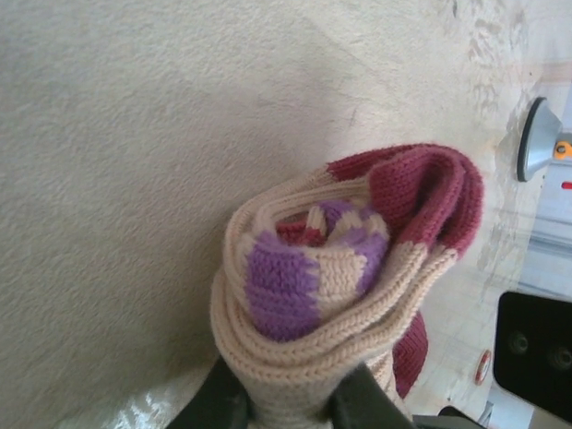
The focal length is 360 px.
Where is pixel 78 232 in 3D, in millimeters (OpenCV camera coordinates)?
(-39, 3, 67)

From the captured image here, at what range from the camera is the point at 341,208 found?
0.08 meters

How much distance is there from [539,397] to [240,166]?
0.459ft

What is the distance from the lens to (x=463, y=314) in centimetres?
29.0

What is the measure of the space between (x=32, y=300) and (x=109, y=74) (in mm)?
43

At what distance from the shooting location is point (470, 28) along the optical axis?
176 mm

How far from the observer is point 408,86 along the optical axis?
145mm

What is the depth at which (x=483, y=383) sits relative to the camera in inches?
16.97

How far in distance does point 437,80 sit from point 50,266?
16.5cm

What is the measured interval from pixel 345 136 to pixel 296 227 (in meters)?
0.05

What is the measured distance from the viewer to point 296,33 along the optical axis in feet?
0.31

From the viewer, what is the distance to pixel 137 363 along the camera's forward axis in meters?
0.08

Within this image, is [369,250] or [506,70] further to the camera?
[506,70]

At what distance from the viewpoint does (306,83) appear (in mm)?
102

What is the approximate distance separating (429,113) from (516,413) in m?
0.53

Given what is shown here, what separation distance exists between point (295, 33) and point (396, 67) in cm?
5.6

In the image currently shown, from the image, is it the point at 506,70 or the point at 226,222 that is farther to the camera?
the point at 506,70

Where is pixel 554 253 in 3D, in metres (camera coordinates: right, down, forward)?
(0.344, 0.049, 0.459)

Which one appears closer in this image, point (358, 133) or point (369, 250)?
point (369, 250)

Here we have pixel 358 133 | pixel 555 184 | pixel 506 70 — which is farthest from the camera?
pixel 555 184

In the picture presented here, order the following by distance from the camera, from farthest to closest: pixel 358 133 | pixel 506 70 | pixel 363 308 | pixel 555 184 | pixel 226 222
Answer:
pixel 555 184 > pixel 506 70 > pixel 358 133 > pixel 226 222 > pixel 363 308

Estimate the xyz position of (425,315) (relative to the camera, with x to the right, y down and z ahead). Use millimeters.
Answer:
(86, 62, 222)

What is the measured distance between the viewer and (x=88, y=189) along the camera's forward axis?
0.07 metres
